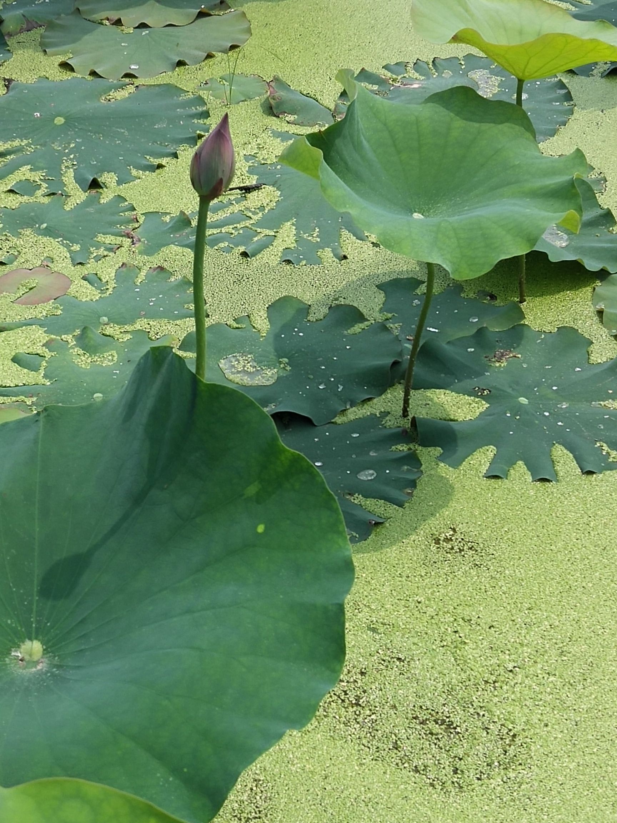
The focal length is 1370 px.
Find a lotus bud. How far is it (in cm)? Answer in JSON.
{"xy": [214, 163], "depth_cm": 155.3}
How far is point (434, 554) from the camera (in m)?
1.755
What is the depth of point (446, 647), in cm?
165.4
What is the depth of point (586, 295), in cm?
214.2
